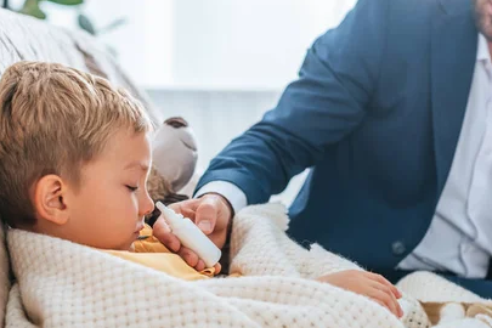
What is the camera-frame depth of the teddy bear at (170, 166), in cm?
114.8
